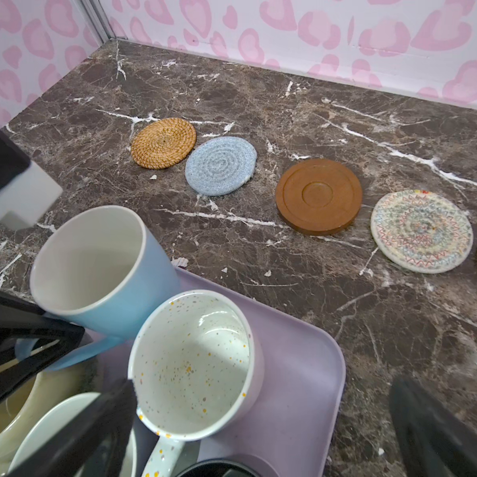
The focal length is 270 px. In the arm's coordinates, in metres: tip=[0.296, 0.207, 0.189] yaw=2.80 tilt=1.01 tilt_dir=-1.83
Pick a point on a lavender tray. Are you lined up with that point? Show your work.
Lavender tray: at (297, 372)
Spot straight below the gripper: (282, 401)
Offset right in the image ≈ 0.015 m
Offset up in the image ≈ 0.022 m
Image right, in the arm's axes = (cos(yaw), sin(yaw)) = (cos(2.80), sin(2.80)) = (-0.942, 0.335)
Image up, in the arm's axes = (-sin(yaw), cos(yaw)) = (-0.335, -0.942)
Move = offset right × image right + offset up × image up = 0.015 × (-0.942, 0.335) + 0.022 × (-0.335, -0.942) = (-0.021, -0.016) m
New position = tip + move = (0.296, 0.207) + (-0.021, -0.016) = (0.275, 0.191) m
Length of the move = √((-0.021)² + (-0.016)²) = 0.026 m
Lined up (within 0.02 m)? 0.026 ≥ 0.02, so no
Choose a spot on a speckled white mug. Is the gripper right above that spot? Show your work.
Speckled white mug: at (190, 363)
Spot straight below the gripper: (282, 401)
Offset right in the image ≈ -0.091 m
Offset up in the image ≈ 0.031 m
Image right, in the arm's axes = (cos(yaw), sin(yaw)) = (cos(2.80), sin(2.80)) = (-0.942, 0.335)
Image up, in the arm's axes = (-sin(yaw), cos(yaw)) = (-0.335, -0.942)
Move = offset right × image right + offset up × image up = -0.091 × (-0.942, 0.335) + 0.031 × (-0.335, -0.942) = (0.075, -0.060) m
New position = tip + move = (0.296, 0.207) + (0.075, -0.060) = (0.371, 0.147) m
Length of the move = √(0.075² + (-0.060)²) = 0.096 m
Lined up (within 0.02 m)? 0.096 ≥ 0.02, so no
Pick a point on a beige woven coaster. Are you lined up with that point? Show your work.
Beige woven coaster: at (421, 231)
Spot straight below the gripper: (282, 401)
Offset right in the image ≈ 0.167 m
Offset up in the image ≈ 0.158 m
Image right, in the arm's axes = (cos(yaw), sin(yaw)) = (cos(2.80), sin(2.80)) = (-0.942, 0.335)
Image up, in the arm's axes = (-sin(yaw), cos(yaw)) = (-0.335, -0.942)
Move = offset right × image right + offset up × image up = 0.167 × (-0.942, 0.335) + 0.158 × (-0.335, -0.942) = (-0.210, -0.093) m
New position = tip + move = (0.296, 0.207) + (-0.210, -0.093) = (0.086, 0.114) m
Length of the move = √((-0.210)² + (-0.093)²) = 0.230 m
Lined up (within 0.02 m)? 0.230 ≥ 0.02, so no
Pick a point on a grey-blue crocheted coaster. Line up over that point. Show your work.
Grey-blue crocheted coaster: at (220, 165)
Spot straight below the gripper: (282, 401)
Offset right in the image ≈ -0.077 m
Offset up in the image ≈ 0.282 m
Image right, in the arm's axes = (cos(yaw), sin(yaw)) = (cos(2.80), sin(2.80)) = (-0.942, 0.335)
Image up, in the arm's axes = (-sin(yaw), cos(yaw)) = (-0.335, -0.942)
Move = offset right × image right + offset up × image up = -0.077 × (-0.942, 0.335) + 0.282 × (-0.335, -0.942) = (-0.022, -0.291) m
New position = tip + move = (0.296, 0.207) + (-0.022, -0.291) = (0.274, -0.084) m
Length of the move = √((-0.022)² + (-0.291)²) = 0.292 m
Lined up before the move (within 0.02 m)? 0.292 ≥ 0.02, so no
